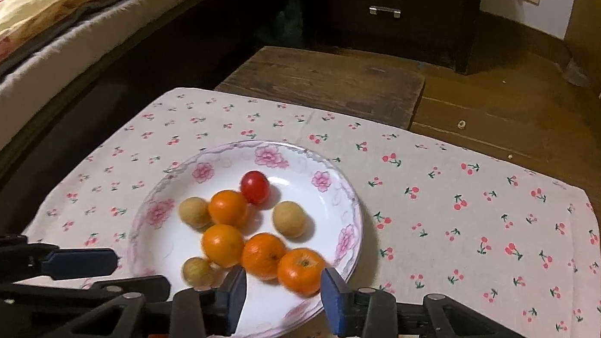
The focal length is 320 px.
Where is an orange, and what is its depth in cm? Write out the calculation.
Location: (261, 255)
Edges: (254, 275), (271, 233)
Size in the image = √((271 - 254)² + (275 - 233)²) = 45 px
True size ≈ 3.2 cm
Distance = focal length · true size / size in the image = 320 · 3.2 / 45 = 22.8 cm
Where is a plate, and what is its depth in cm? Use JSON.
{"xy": [299, 175], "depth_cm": 28.4}
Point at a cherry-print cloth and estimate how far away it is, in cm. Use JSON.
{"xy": [497, 235], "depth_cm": 23.2}
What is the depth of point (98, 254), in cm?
17.5
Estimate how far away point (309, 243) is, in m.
0.251
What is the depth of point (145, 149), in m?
0.362
